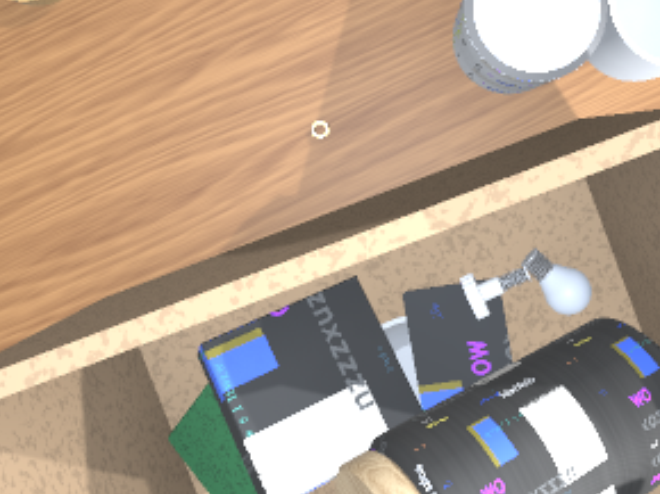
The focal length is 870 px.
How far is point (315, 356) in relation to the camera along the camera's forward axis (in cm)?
40.9

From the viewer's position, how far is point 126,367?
1.669 feet

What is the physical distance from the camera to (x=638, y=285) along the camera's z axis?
1.521ft

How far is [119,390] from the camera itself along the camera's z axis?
1.608 ft

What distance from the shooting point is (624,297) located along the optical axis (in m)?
0.505
